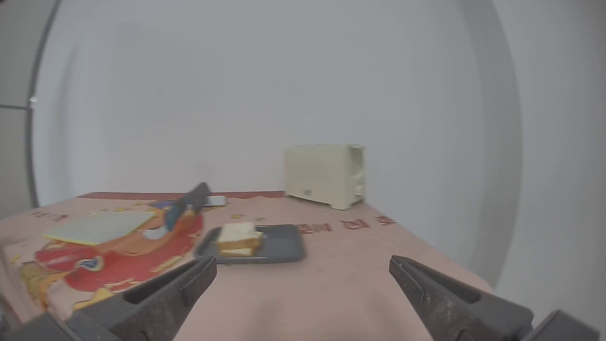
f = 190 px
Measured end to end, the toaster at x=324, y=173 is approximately 0.228 meters.
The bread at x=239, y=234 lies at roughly 0.253 meters from the camera.
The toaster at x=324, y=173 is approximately 0.150 meters in width.
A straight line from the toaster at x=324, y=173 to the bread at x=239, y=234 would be 0.269 meters long.
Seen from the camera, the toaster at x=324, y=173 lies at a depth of 0.463 meters.
